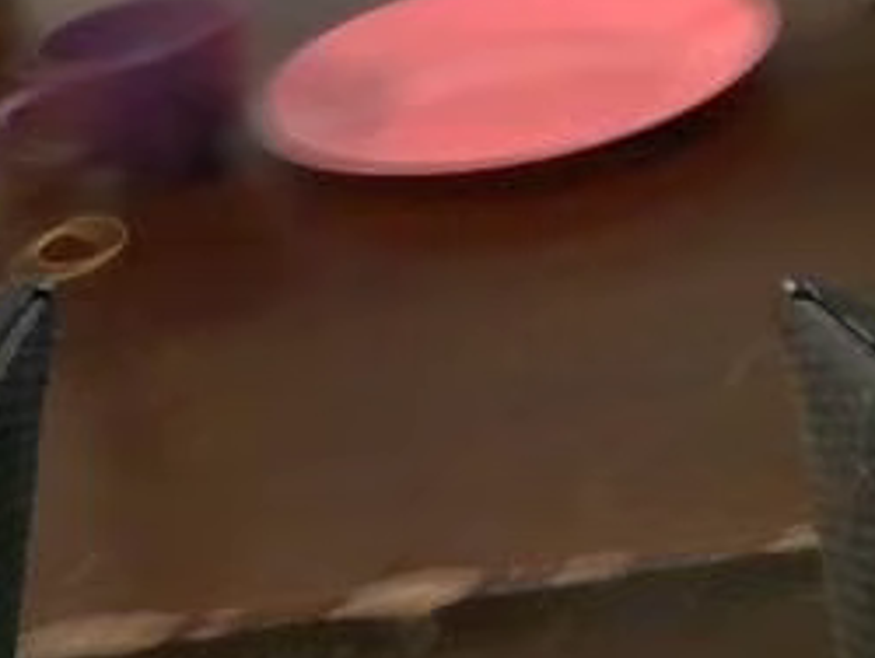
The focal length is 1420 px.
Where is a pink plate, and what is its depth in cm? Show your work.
Location: (530, 64)
Opposite edges: (259, 119), (774, 16)
Span in the image = √((774 - 259)² + (119 - 16)²) = 525 px
Physical span ≈ 19.3 cm
Distance from the camera = focal length × physical span / span in the image = 1420 × 19.3 / 525 = 52.2 cm
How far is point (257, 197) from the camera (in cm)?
50.7
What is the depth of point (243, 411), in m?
0.377
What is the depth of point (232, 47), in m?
0.545
